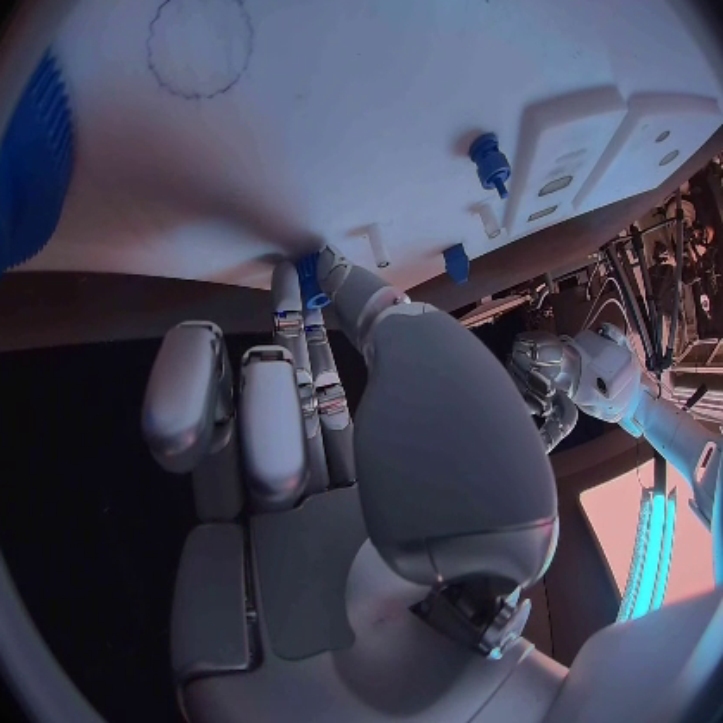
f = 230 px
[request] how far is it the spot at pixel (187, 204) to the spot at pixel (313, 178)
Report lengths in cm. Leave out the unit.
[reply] 4.7
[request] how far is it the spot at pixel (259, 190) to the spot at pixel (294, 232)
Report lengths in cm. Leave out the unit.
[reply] 3.2
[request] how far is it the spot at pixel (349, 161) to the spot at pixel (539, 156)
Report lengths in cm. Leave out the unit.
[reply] 8.9
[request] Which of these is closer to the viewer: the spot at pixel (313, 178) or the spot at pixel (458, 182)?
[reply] spot at pixel (313, 178)
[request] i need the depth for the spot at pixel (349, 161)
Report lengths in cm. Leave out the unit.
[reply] 7.4
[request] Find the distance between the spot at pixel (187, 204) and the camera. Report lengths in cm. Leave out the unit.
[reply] 6.1
